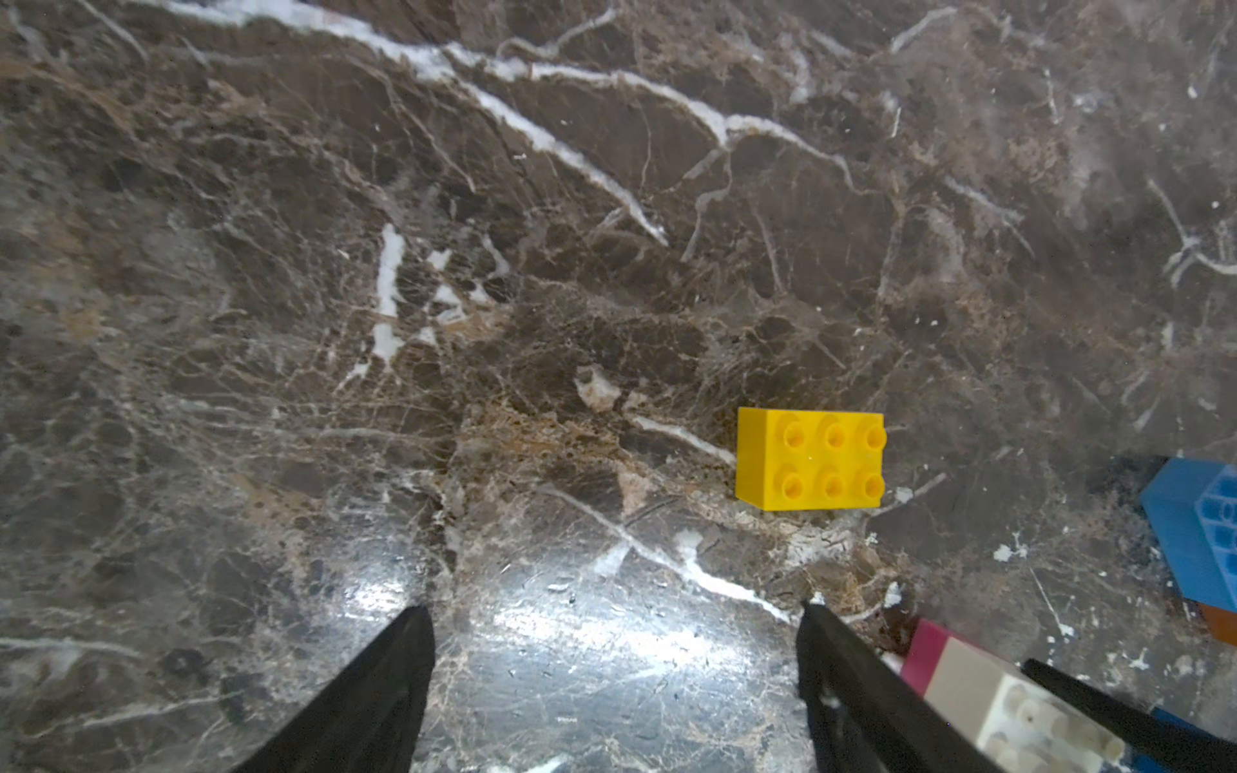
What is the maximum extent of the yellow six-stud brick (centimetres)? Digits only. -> 5.1
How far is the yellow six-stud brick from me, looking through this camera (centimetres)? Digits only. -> 14.6
